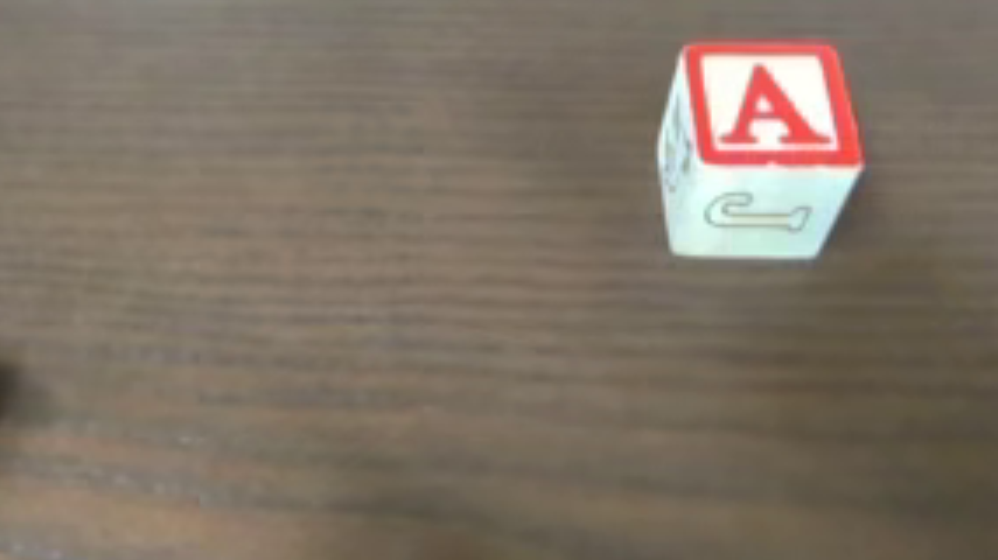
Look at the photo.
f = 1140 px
How broad is the cube at pixel (761, 127) in centimeters? -> 3.7 cm
What's the z-distance of the cube at pixel (761, 127) from the camera in centimeters? -> 20.6 cm
